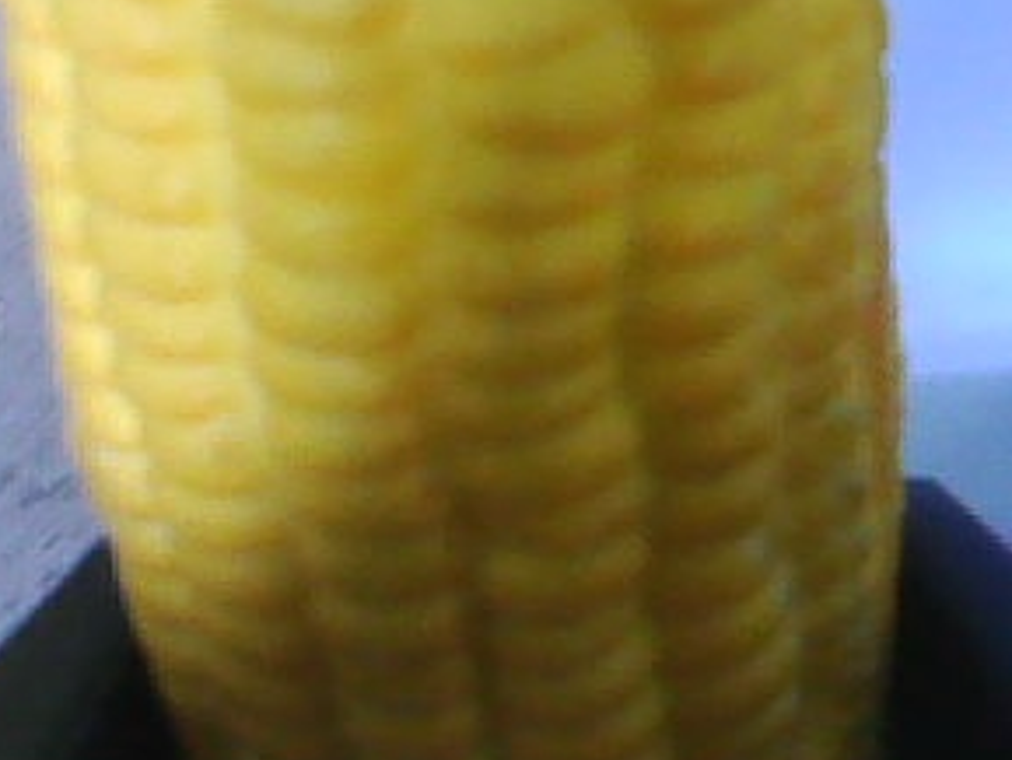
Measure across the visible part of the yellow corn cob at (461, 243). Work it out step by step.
Actual span ~ 4.2 cm
Edges: (47, 258), (880, 228)
Span in pixels = sqrt((880 - 47)**2 + (258 - 228)**2) = 834 px
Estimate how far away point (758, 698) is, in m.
0.076
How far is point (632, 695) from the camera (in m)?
0.077
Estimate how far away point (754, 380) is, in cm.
7.7
